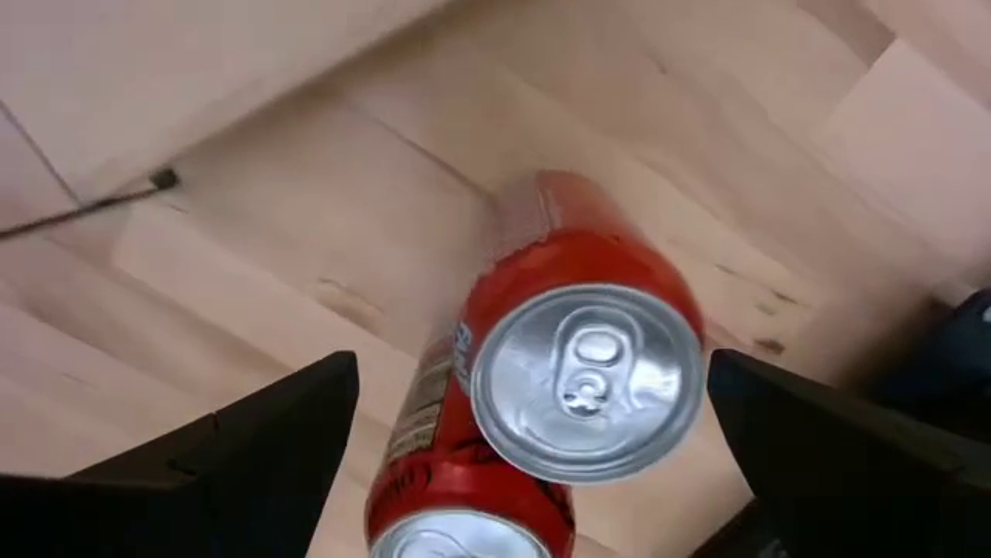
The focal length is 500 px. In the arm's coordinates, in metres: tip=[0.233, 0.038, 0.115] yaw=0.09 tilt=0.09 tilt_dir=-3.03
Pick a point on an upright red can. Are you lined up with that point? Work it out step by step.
Upright red can: at (581, 377)
Going straight down, the gripper lands at: (539, 366)
Error right in the picture: about 0.009 m
Error up in the picture: about -0.002 m
Picture right, in the arm's axes = (cos(yaw), sin(yaw)) = (cos(0.09), sin(0.09)) = (0.996, 0.090)
Picture up, in the arm's axes = (-sin(yaw), cos(yaw)) = (-0.090, 0.996)
Move = error right * picture right + error up * picture up = 0.009 * (0.996, 0.090) + (-0.002) * (-0.090, 0.996) = (0.009, -0.001) m
Target = tip + move = (0.233, 0.038) + (0.009, -0.001) = (0.242, 0.037) m
Length of the move = sqrt(0.009^2 + (-0.001)^2) = 0.009 m
Lined up (within 0.02 m)? 0.009 < 0.02, so yes
